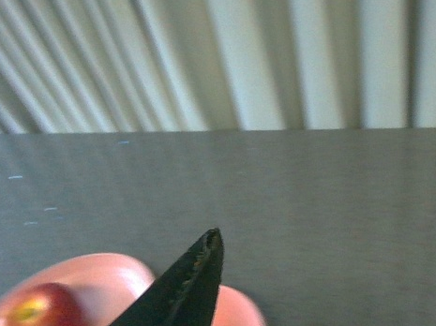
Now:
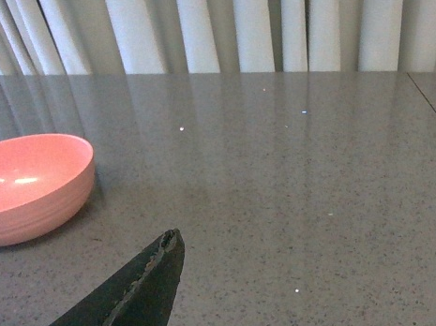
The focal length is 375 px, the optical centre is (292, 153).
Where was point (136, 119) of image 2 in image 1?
[268, 211]
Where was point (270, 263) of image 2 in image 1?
out of view
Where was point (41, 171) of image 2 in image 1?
hidden
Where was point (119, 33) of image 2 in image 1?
[238, 91]
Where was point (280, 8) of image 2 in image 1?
[418, 60]
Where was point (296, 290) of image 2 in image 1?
out of view
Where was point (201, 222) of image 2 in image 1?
out of view
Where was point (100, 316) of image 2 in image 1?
on the gripper
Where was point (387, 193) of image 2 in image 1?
out of view
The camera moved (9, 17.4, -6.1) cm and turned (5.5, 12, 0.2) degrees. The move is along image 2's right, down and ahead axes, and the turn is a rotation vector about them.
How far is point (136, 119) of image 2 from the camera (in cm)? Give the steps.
Match in image 1: (268, 211)
Lens distortion: small
With the camera's turn undone = (268, 211) rotated by (-5.5, -12, -0.2) degrees = (186, 252)
Parallax in y = 252 - 119 = 133 px
Pixels from centre = 252 - 153 = 99 px
Depth = (focal length * move down - pixels from centre * move ahead) / parallax = (375 * 17.4 - 99 * (-6.1)) / 133 = (6525 - (-603.9)) / 133 = 7128.9 / 133 = 53.6 cm
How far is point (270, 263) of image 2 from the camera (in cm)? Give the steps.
Match in image 1: out of view, so can't triangulate
Depth by eye ~ 29.0 cm
